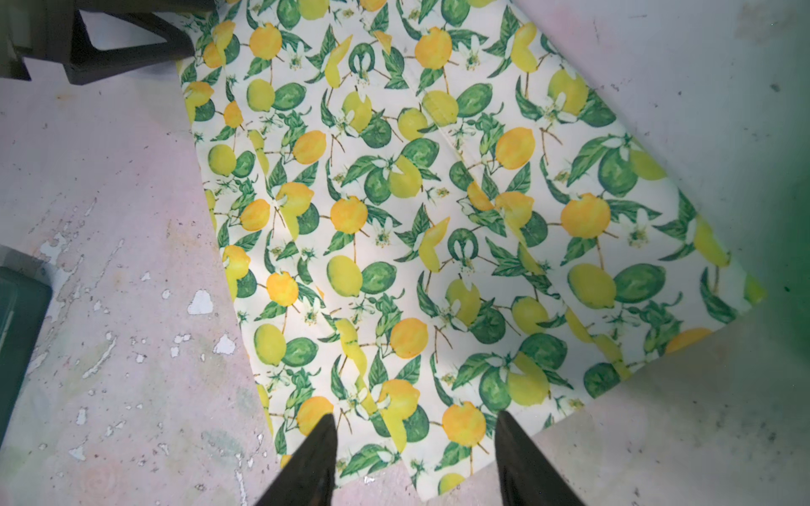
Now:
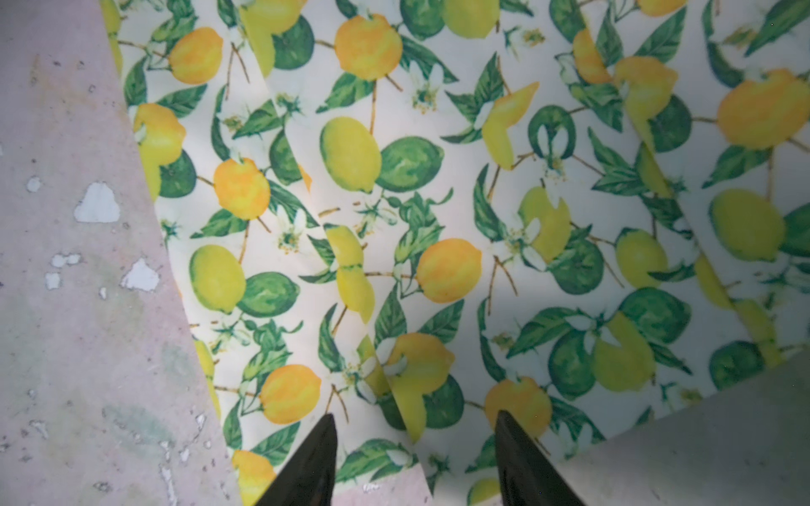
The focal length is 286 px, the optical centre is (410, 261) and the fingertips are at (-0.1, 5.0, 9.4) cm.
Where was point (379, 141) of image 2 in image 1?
[360, 266]
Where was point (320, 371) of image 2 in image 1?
[333, 399]
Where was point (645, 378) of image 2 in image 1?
[544, 395]
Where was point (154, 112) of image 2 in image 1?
[233, 250]
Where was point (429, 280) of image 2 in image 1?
[398, 345]
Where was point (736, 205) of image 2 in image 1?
[584, 274]
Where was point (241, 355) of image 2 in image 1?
[284, 392]
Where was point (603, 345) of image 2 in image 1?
[513, 375]
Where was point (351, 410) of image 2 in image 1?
[353, 425]
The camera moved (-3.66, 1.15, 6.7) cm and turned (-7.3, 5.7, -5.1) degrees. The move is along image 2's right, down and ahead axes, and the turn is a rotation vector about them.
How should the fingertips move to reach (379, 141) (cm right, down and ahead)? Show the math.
Same point in image 1: (360, 266)
Lens distortion: small, but non-square pixels can throw off triangulation
Depth ≈ 11.3 cm
Right of the camera ≈ -1.2 cm
Down from the camera ≈ -4.5 cm
Offset = (right, down, depth) - fingertips = (-1.2, -4.5, 11.3) - (-0.1, 5.0, 9.4) = (-1.1, -9.5, 1.9) cm
Between the fingers? no
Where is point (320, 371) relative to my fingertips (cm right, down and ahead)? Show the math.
Same point in image 1: (333, 399)
Lens distortion: small
With the camera's turn undone = (333, 399) rotated by (7.3, -5.7, 5.1) degrees = (296, 352)
Parallax in x = 296 - 320 = -24 px
Pixels from centre = 296 - 410 = -114 px
Depth = (focal length · move right - pixels from centre · move ahead) / parallax = (286 · (-3.66) - (-114) · 6.7) / (-24) = (-1046.76 - (-763.8)) / (-24) = -282.96 / (-24) = 11.8 cm
Right of the camera ≈ -3.8 cm
Down from the camera ≈ 4.3 cm
Offset = (right, down, depth) - fingertips = (-3.8, 4.3, 11.8) - (-0.1, 5.0, 9.4) = (-3.7, -0.7, 2.4) cm
Between the fingers? no
